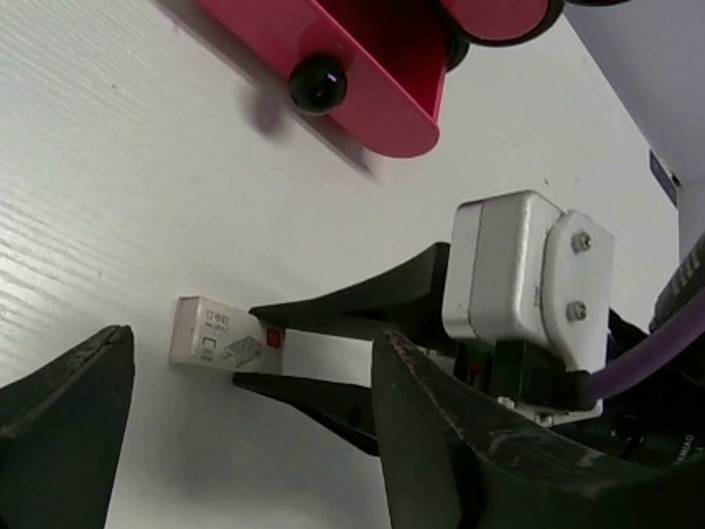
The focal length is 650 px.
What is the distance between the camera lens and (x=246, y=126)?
1.114 ft

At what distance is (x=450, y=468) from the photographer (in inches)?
3.21

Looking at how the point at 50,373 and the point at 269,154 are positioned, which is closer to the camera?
the point at 50,373

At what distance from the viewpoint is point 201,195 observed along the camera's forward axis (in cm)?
31.0

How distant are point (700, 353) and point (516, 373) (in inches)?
3.56

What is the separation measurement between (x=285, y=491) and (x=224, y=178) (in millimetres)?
162

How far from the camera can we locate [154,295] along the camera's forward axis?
0.282 metres

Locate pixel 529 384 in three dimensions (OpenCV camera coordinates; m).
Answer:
(0.047, 0.032, 0.179)

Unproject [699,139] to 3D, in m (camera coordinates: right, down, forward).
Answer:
(0.453, -0.165, 0.908)

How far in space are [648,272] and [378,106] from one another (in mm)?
566

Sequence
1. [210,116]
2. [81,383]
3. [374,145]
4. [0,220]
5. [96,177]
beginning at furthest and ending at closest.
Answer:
[374,145] → [210,116] → [96,177] → [0,220] → [81,383]

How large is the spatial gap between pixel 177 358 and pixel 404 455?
191 millimetres

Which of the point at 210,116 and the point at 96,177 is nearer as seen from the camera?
the point at 96,177

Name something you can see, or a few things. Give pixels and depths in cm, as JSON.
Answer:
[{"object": "pulled-out bottom drawer", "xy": [318, 33], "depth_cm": 31.8}]

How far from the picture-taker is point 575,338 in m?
0.182

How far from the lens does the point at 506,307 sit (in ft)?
0.572

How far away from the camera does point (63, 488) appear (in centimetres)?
9.8

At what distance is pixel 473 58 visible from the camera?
0.544 m
